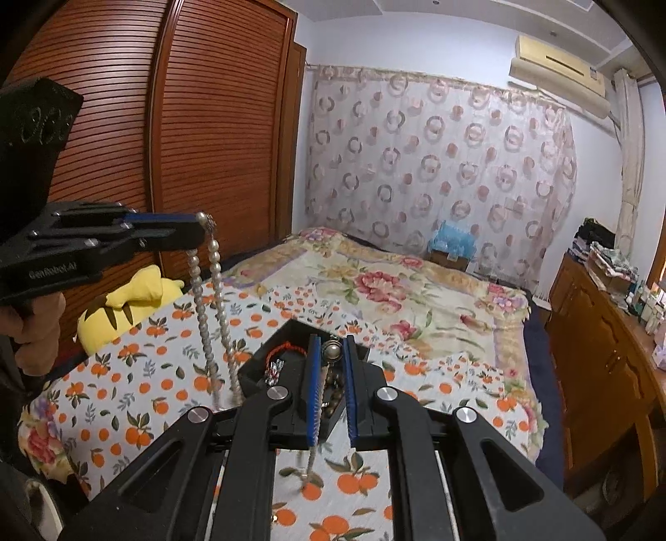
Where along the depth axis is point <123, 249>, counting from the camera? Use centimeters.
Approximately 9.6 cm

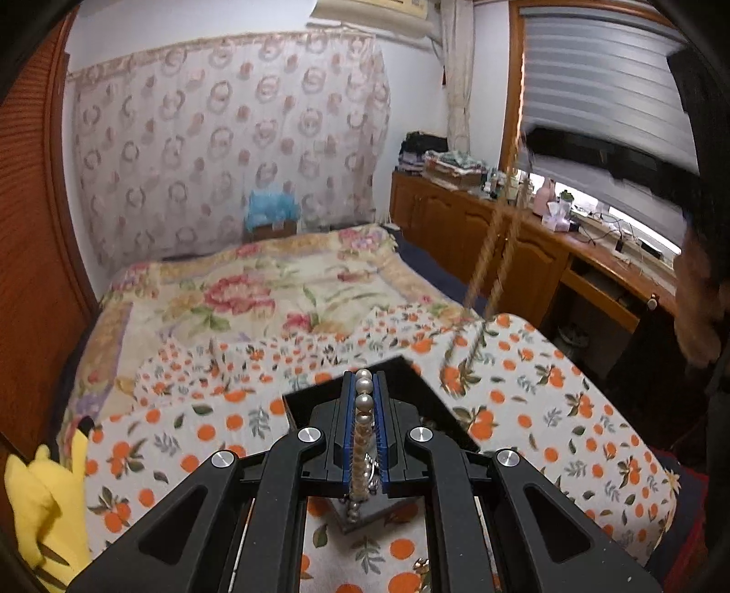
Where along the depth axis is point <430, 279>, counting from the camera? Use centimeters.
Approximately 112.4 cm

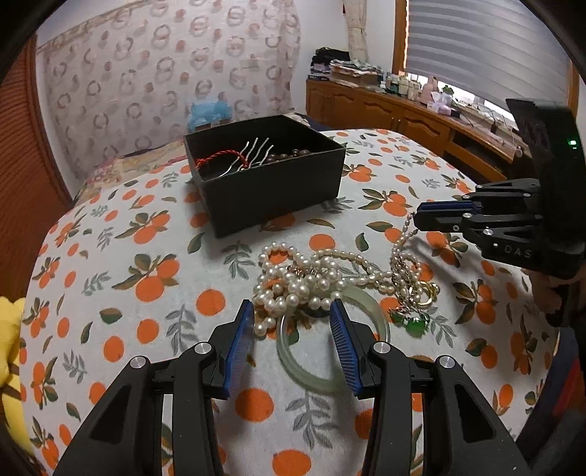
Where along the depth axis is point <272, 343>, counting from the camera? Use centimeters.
Approximately 12.9 cm

